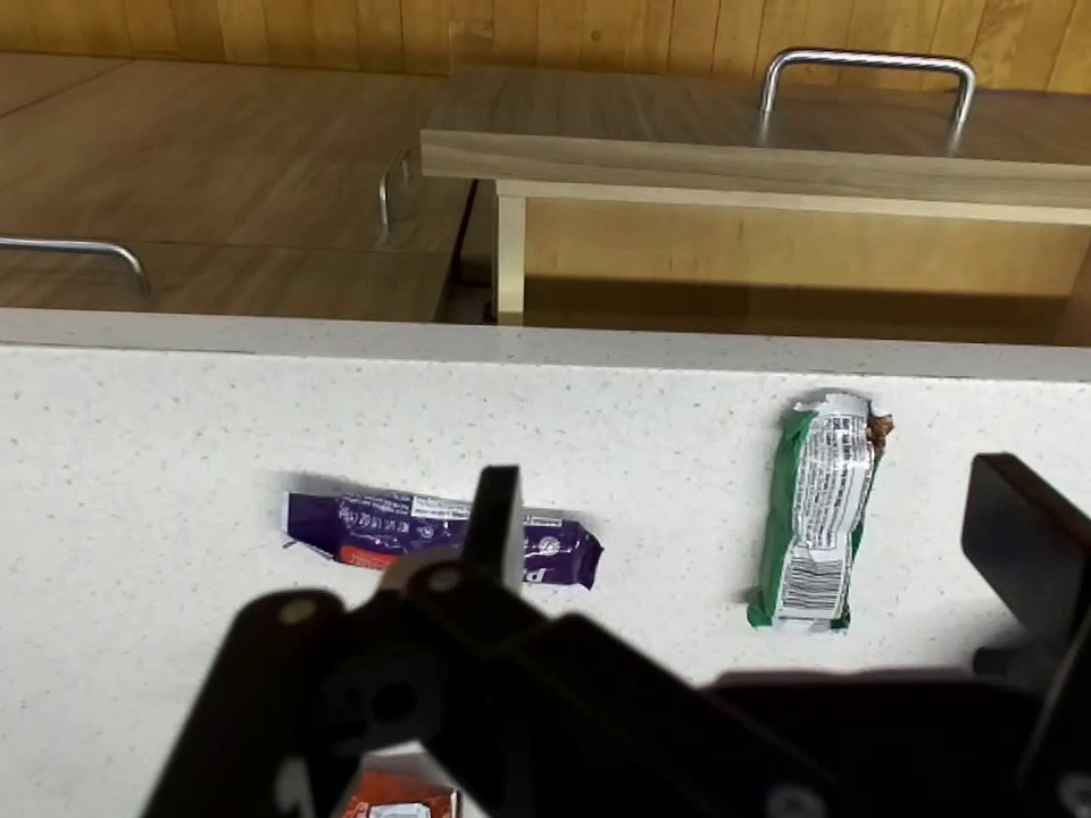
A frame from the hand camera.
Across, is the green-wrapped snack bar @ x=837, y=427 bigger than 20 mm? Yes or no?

Yes

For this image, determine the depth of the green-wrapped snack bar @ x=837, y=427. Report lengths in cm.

It's about 37 cm away.

